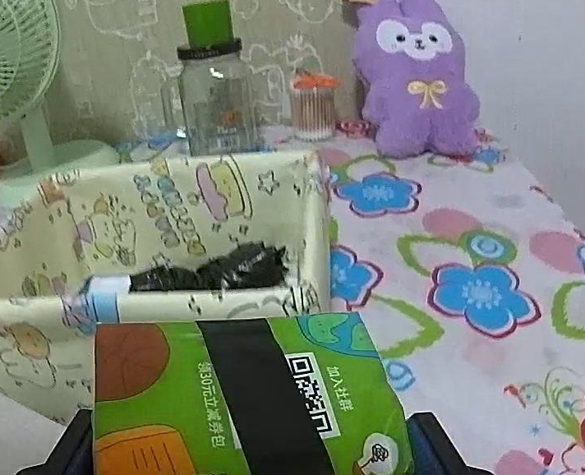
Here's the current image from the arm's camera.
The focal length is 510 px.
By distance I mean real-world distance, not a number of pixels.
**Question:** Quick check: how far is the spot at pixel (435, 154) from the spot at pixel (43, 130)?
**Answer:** It comes to 47.1 centimetres.

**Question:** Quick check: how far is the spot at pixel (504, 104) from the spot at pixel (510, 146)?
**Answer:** It comes to 6.7 centimetres.

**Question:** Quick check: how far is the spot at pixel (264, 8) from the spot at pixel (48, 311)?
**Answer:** It comes to 53.6 centimetres.

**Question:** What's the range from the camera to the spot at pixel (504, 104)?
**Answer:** The depth is 67.4 centimetres.

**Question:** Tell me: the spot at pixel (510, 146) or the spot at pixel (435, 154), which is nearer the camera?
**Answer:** The spot at pixel (435, 154) is nearer the lens.

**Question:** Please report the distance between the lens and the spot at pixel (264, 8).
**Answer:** That's 61.5 centimetres.

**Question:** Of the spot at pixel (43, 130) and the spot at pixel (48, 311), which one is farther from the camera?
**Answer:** It's the spot at pixel (43, 130).

